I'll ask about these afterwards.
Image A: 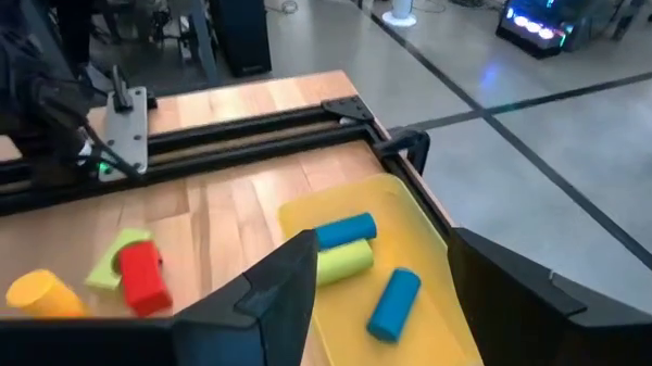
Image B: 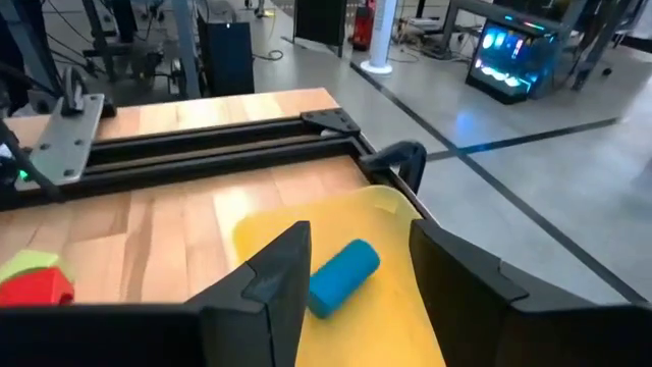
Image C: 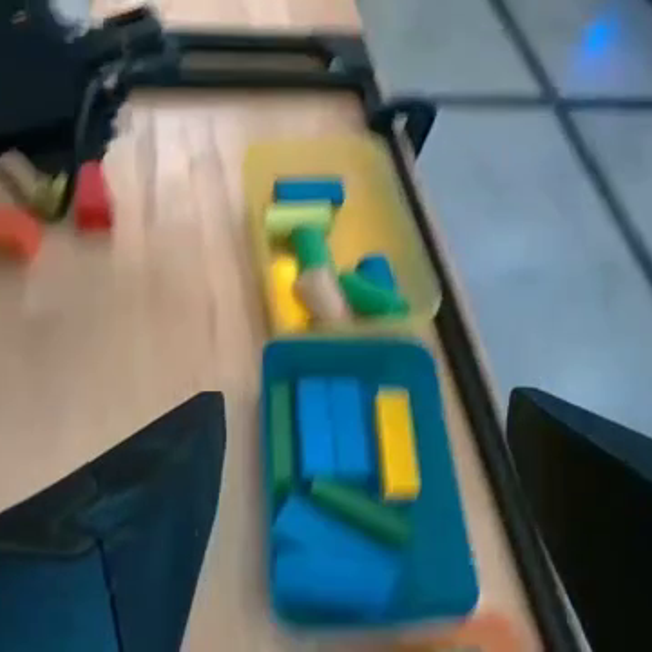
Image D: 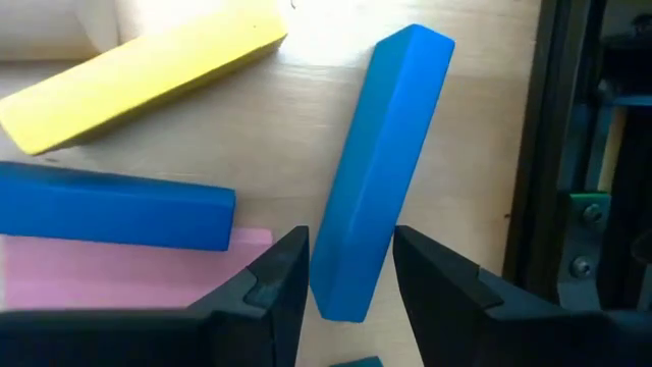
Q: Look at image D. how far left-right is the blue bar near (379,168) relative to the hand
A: Right by 0.006 m.
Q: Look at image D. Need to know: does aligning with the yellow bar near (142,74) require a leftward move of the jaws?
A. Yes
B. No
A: A
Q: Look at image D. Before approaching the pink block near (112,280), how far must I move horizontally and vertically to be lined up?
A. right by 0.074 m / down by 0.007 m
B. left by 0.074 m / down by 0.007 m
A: B
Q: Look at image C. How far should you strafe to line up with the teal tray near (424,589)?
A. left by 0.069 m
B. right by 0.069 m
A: B
